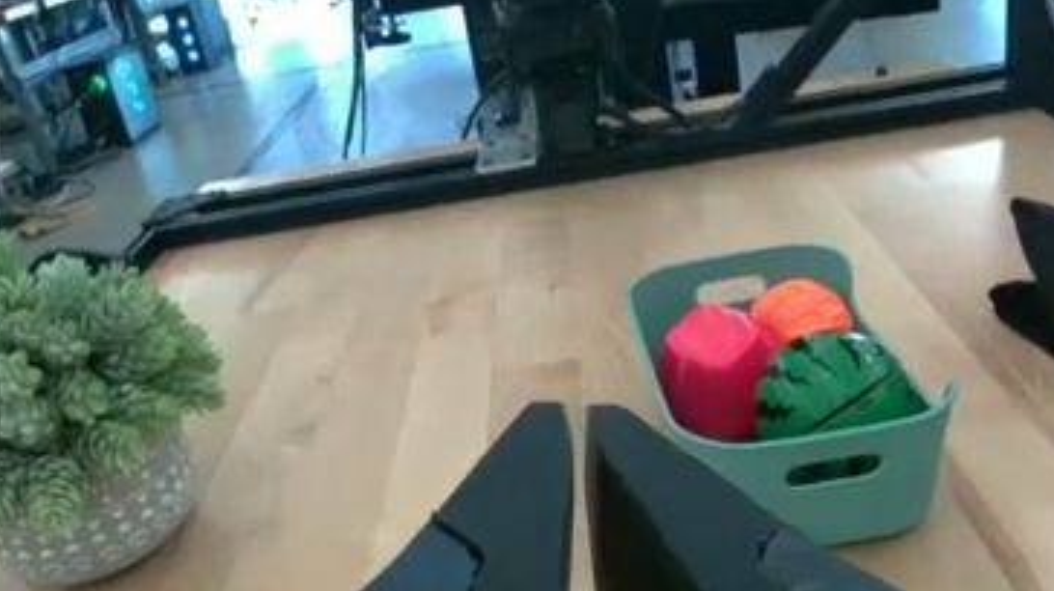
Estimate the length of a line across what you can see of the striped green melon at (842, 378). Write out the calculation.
True size ≈ 5.5 cm
Edges: (755, 394), (898, 369)
Apparent size = √((898 - 755)² + (394 - 369)²) = 145 px
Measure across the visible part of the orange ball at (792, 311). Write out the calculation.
True size ≈ 3.8 cm
Edges: (756, 321), (840, 300)
Apparent size = √((840 - 756)² + (321 - 300)²) = 87 px
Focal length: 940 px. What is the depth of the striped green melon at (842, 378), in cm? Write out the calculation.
Depth = focal length × true size / apparent size = 940 × 5.5 / 145 = 35.7 cm
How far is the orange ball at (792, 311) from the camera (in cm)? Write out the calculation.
Depth = focal length × true size / apparent size = 940 × 3.8 / 87 = 41.1 cm
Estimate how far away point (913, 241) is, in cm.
57.1
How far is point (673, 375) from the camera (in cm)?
41.8
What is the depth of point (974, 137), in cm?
70.7
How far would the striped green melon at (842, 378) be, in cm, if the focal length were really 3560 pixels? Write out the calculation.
Depth = focal length × true size / apparent size = 3560 × 5.5 / 145 = 135.0 cm
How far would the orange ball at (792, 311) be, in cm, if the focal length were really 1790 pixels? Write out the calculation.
Depth = focal length × true size / apparent size = 1790 × 3.8 / 87 = 78.2 cm
